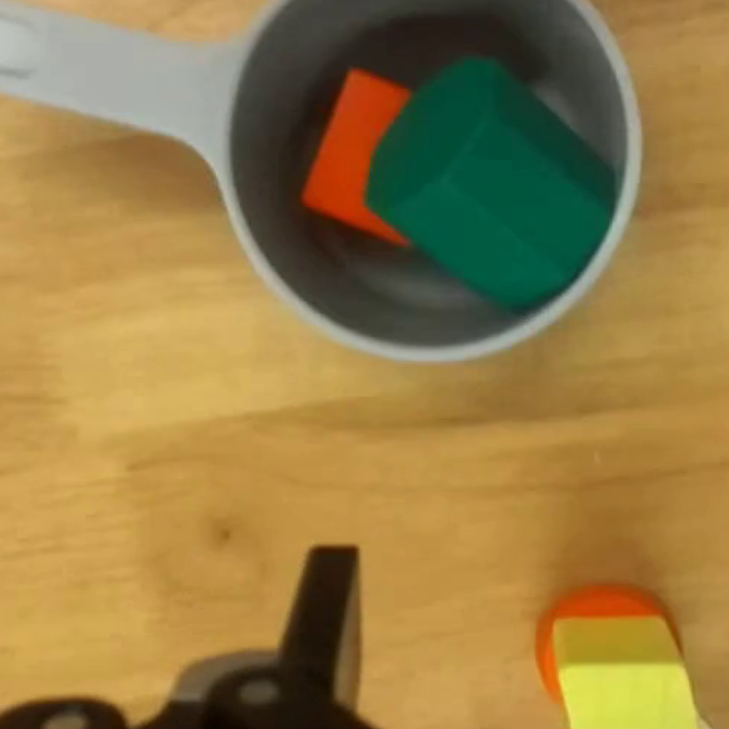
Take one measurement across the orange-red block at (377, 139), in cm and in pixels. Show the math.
Physical span: about 3.2 cm
Endpoints: (350, 224), (396, 84)
Span in pixels = sqrt((396 - 350)^2 + (224 - 84)^2) = 147 px
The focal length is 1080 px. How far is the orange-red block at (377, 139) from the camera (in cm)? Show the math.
Depth = focal length * physical span / span in pixels = 1080 * 3.2 / 147 = 23.5 cm
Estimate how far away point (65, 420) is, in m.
0.30
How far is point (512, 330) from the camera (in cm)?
22.6
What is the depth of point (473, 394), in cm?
28.9
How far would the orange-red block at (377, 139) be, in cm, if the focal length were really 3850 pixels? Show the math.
Depth = focal length * physical span / span in pixels = 3850 * 3.2 / 147 = 83.8 cm
